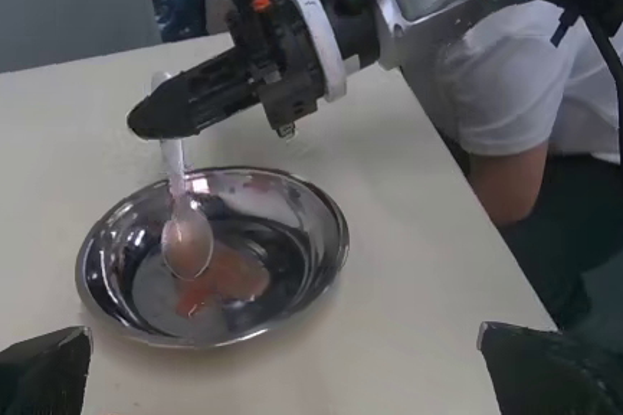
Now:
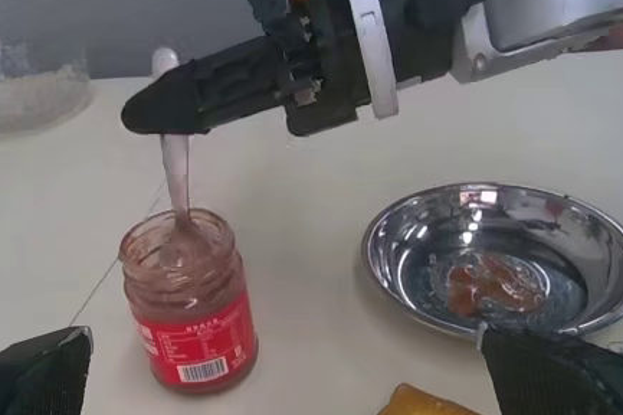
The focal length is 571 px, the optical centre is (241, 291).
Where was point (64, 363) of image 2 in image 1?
on the gripper
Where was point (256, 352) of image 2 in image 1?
out of view
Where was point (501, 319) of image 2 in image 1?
[227, 313]
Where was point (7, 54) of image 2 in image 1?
out of view
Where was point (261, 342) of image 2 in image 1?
out of view
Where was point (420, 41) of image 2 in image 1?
moved
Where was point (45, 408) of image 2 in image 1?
on the gripper
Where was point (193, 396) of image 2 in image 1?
out of view
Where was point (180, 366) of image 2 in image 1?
out of view
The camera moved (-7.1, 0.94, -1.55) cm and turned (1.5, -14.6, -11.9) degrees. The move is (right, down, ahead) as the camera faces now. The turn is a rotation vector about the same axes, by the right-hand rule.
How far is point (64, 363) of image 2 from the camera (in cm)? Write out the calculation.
In image 1: it moves with the camera, so can't triangulate
Depth by eye ≈ 8.6 cm
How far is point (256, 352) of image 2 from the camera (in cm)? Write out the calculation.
In image 1: out of view, so can't triangulate
Depth by eye ≈ 28.5 cm
